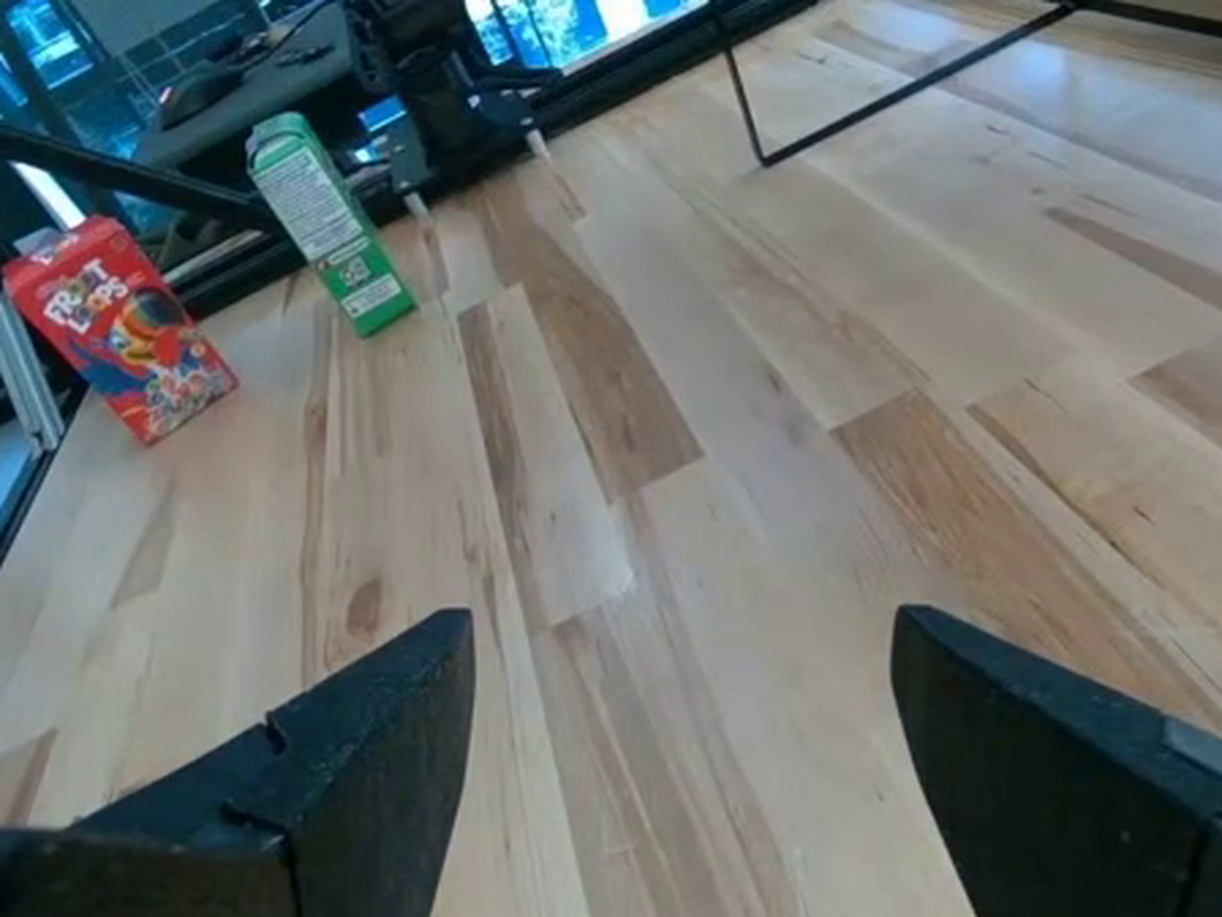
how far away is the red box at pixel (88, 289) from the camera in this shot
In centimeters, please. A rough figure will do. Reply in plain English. Along the camera's viewing axis, the red box at pixel (88, 289) is 52 cm out.
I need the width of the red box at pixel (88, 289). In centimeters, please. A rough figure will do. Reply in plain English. The red box at pixel (88, 289) measures 7 cm across.
